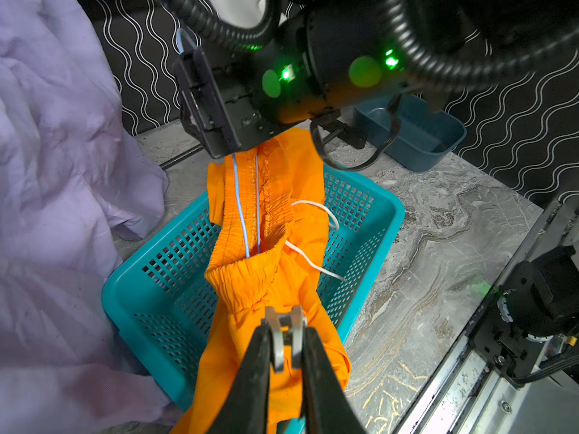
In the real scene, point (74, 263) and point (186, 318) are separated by 0.16 m, point to point.
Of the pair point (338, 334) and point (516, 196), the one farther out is point (516, 196).
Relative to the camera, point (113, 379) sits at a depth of 0.20 m.
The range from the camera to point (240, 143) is 0.16 m.
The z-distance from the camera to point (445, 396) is 0.33 m.
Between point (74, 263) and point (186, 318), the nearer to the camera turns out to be point (74, 263).
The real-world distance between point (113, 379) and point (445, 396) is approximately 0.39 m.
